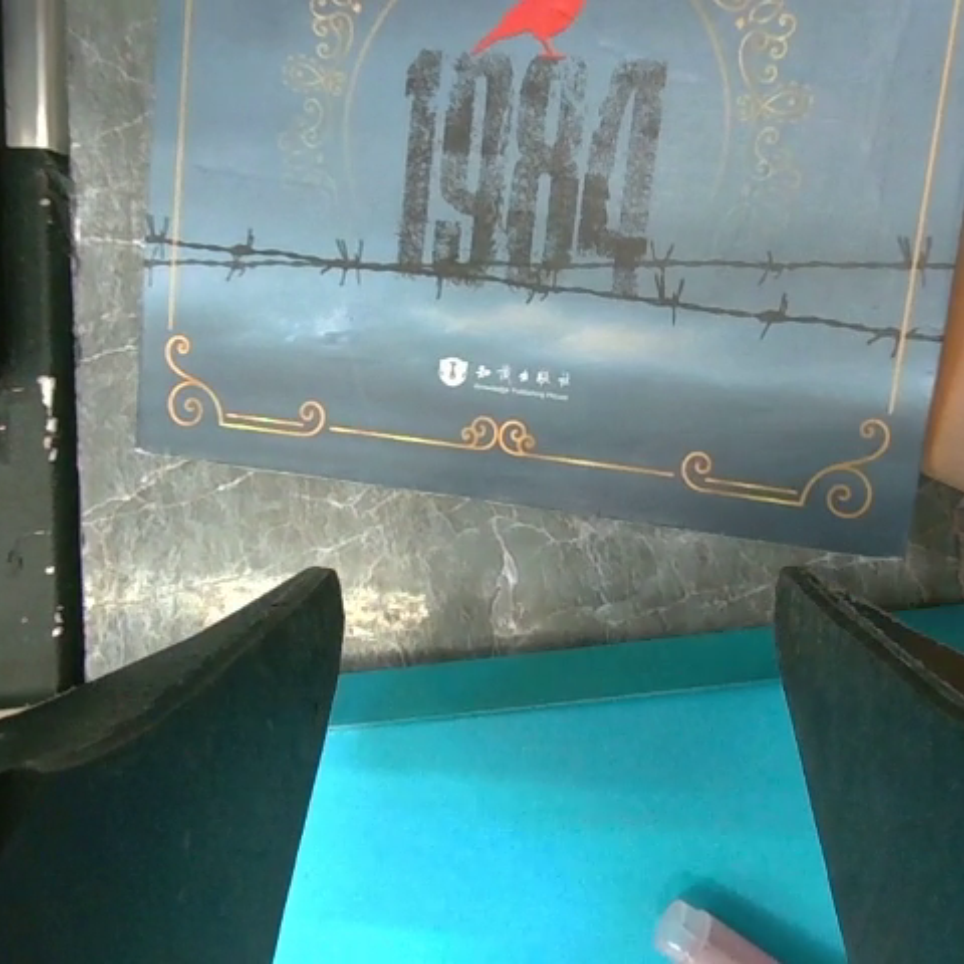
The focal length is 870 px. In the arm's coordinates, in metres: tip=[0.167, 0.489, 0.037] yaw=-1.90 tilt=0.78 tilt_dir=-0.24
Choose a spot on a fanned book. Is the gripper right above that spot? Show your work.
Fanned book: pixel (549, 231)
Going straight down, the gripper lands at: (570, 551)
Error right in the image ≈ -0.001 m
Error up in the image ≈ 0.060 m
Image right, in the arm's axes = (cos(yaw), sin(yaw)) = (cos(-1.90), sin(-1.90)) = (-0.323, -0.946)
Image up, in the arm's axes = (-sin(yaw), cos(yaw)) = (0.946, -0.323)
Move = error right × image right + error up × image up = -0.001 × (-0.323, -0.946) + 0.060 × (0.946, -0.323) = (0.057, -0.018) m
Goal = tip + move = (0.167, 0.489) + (0.057, -0.018) = (0.224, 0.471) m
Distance to move = √(0.057² + (-0.018)²) = 0.060 m
Lined up (within 0.02 m)? 0.060 ≥ 0.02, so no
